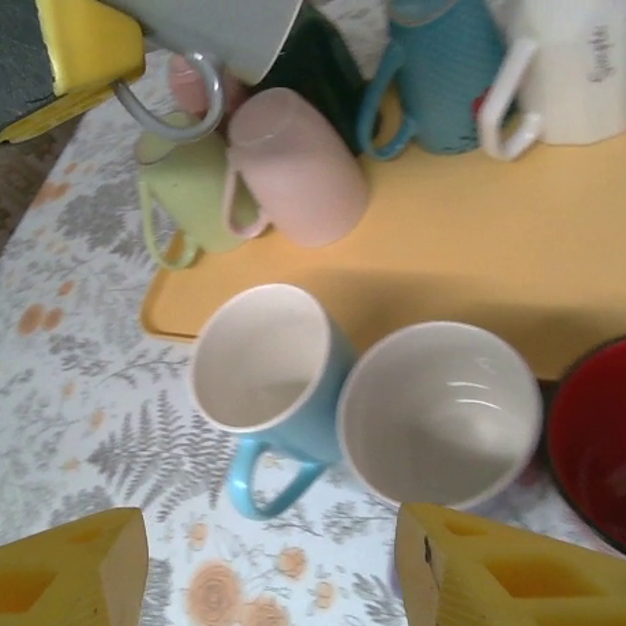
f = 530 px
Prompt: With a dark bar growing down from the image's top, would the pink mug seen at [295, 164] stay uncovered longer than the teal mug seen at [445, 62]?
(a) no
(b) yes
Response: b

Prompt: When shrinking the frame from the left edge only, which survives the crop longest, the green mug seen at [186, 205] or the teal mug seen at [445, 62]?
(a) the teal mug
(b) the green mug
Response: a

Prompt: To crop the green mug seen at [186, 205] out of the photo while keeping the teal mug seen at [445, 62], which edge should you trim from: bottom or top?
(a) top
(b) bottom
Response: b

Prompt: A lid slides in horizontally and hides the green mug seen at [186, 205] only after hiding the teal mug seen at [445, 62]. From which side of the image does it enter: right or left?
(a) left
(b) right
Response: b

